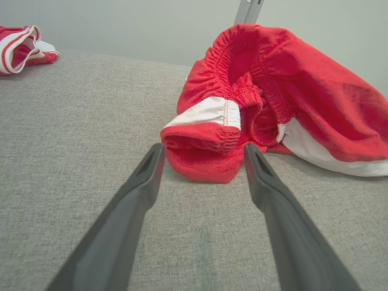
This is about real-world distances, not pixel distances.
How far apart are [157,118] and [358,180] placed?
0.819 ft

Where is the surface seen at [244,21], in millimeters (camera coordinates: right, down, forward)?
(160, -394, 600)

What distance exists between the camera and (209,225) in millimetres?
155

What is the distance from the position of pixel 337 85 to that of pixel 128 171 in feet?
0.653

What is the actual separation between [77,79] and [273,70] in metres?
0.235

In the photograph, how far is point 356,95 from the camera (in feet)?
0.585

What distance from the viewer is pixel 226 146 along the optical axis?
0.160 meters

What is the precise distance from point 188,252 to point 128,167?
84 mm

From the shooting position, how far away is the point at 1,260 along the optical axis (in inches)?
4.48

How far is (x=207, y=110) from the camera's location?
161 millimetres

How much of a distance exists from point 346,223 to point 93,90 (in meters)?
0.309

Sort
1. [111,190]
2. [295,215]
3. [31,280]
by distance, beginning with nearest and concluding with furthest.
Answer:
[295,215]
[31,280]
[111,190]

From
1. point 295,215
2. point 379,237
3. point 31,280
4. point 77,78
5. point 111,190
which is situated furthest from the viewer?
point 77,78

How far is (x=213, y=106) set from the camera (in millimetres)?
161

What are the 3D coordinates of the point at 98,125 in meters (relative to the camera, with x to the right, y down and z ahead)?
(-0.096, -0.020, 0.200)

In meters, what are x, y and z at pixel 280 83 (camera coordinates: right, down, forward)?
(0.082, -0.059, 0.181)

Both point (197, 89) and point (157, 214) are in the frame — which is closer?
point (157, 214)

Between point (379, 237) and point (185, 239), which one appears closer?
point (185, 239)

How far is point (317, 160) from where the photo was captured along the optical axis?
210 millimetres

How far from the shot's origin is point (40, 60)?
0.255 meters

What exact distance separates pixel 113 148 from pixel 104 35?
535 millimetres

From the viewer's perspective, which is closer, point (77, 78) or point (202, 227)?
point (202, 227)

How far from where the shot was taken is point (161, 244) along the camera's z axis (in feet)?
0.456
